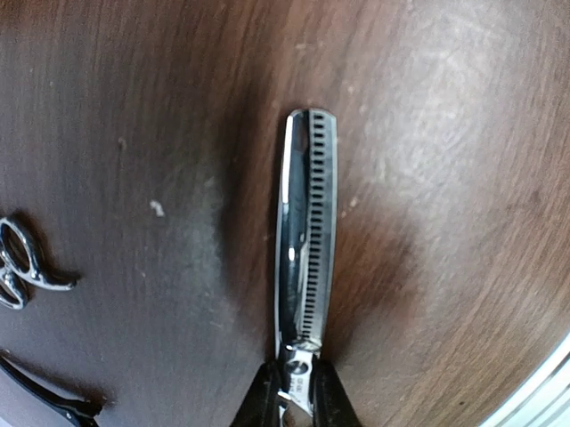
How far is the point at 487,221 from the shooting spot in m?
0.067

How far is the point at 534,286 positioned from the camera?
74 mm

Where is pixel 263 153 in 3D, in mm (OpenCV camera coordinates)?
(-7, -15, 65)

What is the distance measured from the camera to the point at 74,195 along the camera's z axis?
74mm

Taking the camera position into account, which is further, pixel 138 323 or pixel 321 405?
pixel 138 323

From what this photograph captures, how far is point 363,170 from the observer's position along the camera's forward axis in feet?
0.212

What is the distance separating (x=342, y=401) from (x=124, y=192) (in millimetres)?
79

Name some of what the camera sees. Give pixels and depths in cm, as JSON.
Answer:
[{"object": "dark wood table", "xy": [463, 178], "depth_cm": 6.3}, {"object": "thinning scissors", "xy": [307, 223], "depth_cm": 6.8}, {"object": "black clip", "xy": [78, 408], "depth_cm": 12.3}]

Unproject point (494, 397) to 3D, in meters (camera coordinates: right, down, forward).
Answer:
(0.093, 0.080, 0.100)

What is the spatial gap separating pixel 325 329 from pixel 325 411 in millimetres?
26

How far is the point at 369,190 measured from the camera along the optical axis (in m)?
0.067

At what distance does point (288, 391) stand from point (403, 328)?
39mm

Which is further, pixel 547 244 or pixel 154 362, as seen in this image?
pixel 154 362

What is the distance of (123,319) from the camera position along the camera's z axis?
0.305 ft

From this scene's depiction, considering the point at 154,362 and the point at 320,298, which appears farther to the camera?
the point at 154,362

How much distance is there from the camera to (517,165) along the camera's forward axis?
60 millimetres

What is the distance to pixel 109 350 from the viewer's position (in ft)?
0.338
